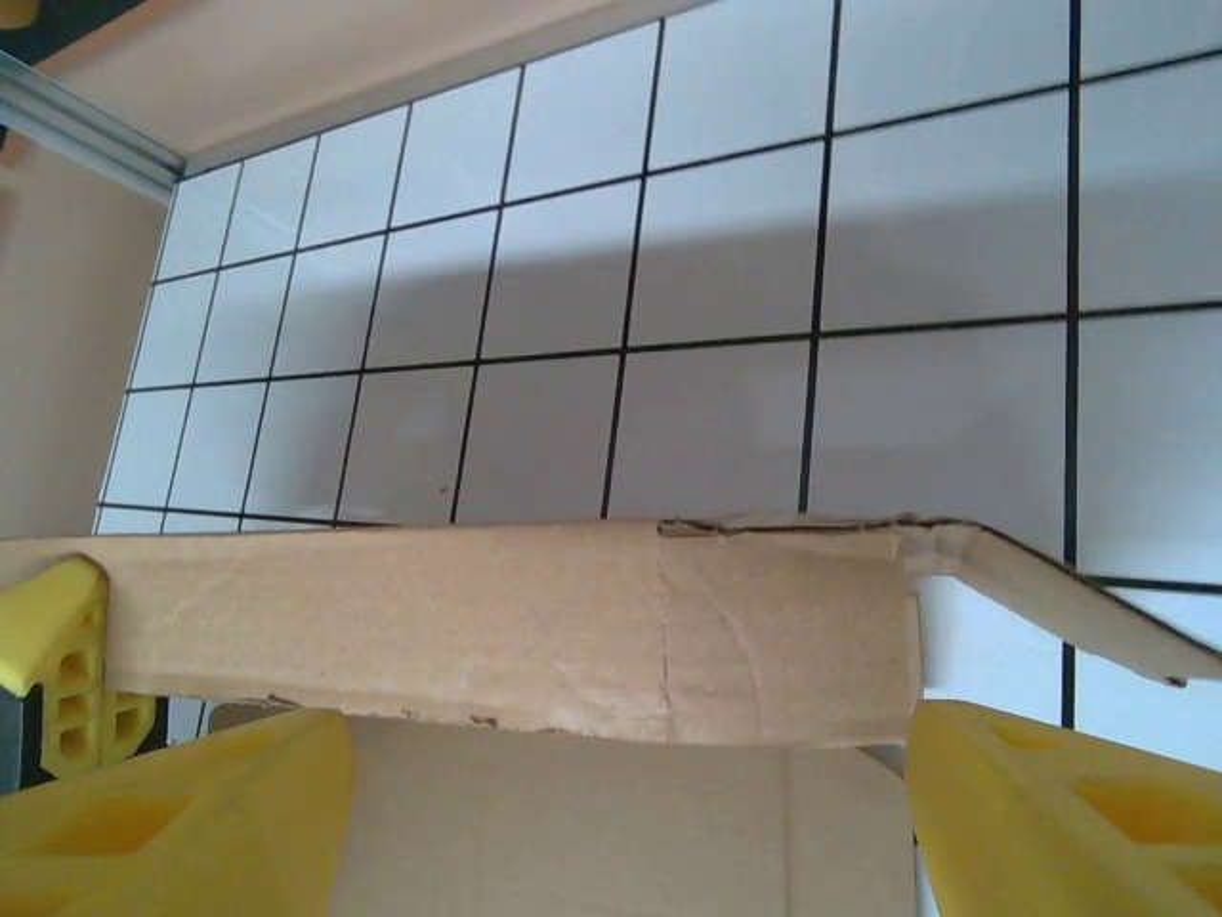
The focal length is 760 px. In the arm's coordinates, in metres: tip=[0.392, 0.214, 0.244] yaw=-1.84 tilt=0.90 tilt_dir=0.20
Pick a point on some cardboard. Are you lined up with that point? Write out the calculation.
Cardboard: at (739, 631)
Where the gripper would land if lowered straight down: (792, 729)
Gap right in the picture ≈ -0.007 m
Gap up in the picture ≈ 0.019 m
Picture right, in the arm's axes = (cos(yaw), sin(yaw)) = (cos(-1.84), sin(-1.84)) = (-0.266, -0.964)
Picture up, in the arm's axes = (-sin(yaw), cos(yaw)) = (0.964, -0.266)
Move = gap right × picture right + gap up × picture up = -0.007 × (-0.266, -0.964) + 0.019 × (0.964, -0.266) = (0.020, 0.002) m
Goal = tip + move = (0.392, 0.214) + (0.020, 0.002) = (0.412, 0.216) m
Length of the move = √(0.020² + 0.002²) = 0.02010 m
Lined up (within 0.02 m)? 0.02010 ≥ 0.02, so no
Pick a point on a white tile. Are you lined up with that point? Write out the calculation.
White tile: at (728, 230)
Where the gripper would land if lowered straight down: (792, 729)
Gap right in the picture ≈ -0.063 m
Gap up in the picture ≈ 0.229 m
Picture right, in the arm's axes = (cos(yaw), sin(yaw)) = (cos(-1.84), sin(-1.84)) = (-0.266, -0.964)
Picture up, in the arm's axes = (-sin(yaw), cos(yaw)) = (0.964, -0.266)
Move = gap right × picture right + gap up × picture up = -0.063 × (-0.266, -0.964) + 0.229 × (0.964, -0.266) = (0.238, 0.000) m
Goal = tip + move = (0.392, 0.214) + (0.238, 0.000) = (0.630, 0.214) m
Length of the move = √(0.238² + 0.000²) = 0.238 m
Lined up (within 0.02 m)? 0.238 ≥ 0.02, so no
